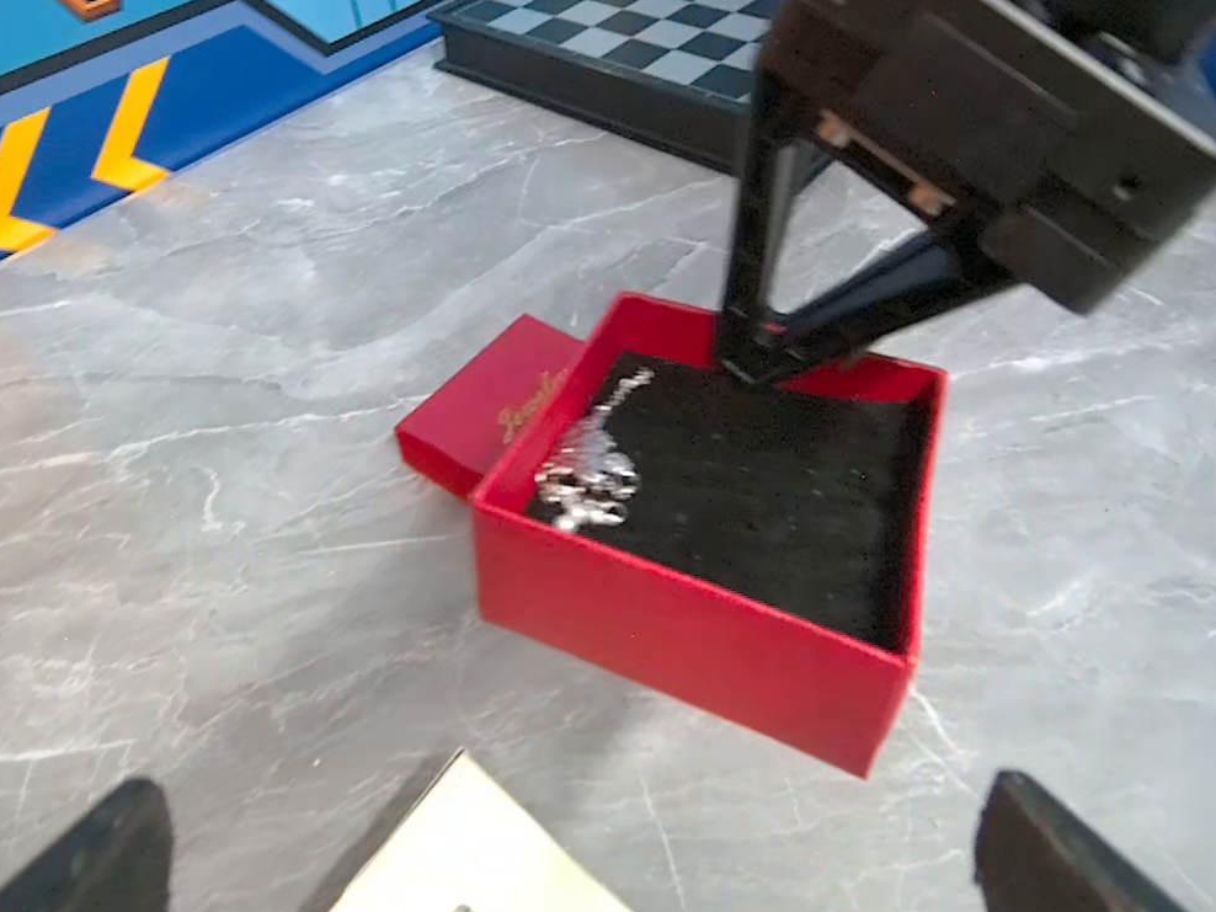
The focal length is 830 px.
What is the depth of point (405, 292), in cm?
44.2
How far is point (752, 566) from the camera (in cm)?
16.1
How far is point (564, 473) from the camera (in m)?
0.181
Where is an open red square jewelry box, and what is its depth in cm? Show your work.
Location: (699, 649)
Edge pixels: (532, 420), (923, 584)
Size in the image = sqrt((923 - 532)^2 + (584 - 420)^2) = 424 px
Real size: about 8.4 cm
Depth = focal length * real size / size in the image = 830 * 8.4 / 424 = 16.4 cm
